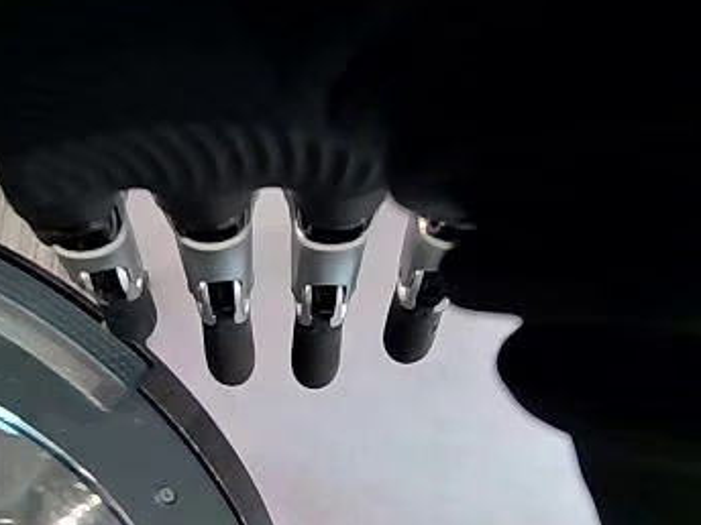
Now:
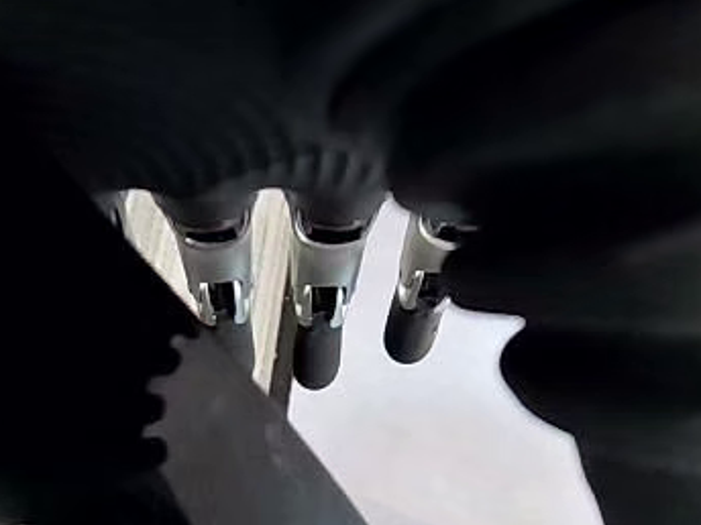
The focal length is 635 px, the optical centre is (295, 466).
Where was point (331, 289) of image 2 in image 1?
on the gripper
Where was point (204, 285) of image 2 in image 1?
on the gripper
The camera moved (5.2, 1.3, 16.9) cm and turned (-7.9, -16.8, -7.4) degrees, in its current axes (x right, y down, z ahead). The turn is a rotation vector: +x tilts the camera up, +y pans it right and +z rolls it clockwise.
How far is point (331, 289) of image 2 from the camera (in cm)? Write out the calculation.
Match in image 1: it moves with the camera, so can't triangulate
Depth by eye: about 15.0 cm
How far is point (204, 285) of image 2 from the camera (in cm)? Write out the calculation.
Match in image 1: it moves with the camera, so can't triangulate
Depth by eye: about 15.3 cm
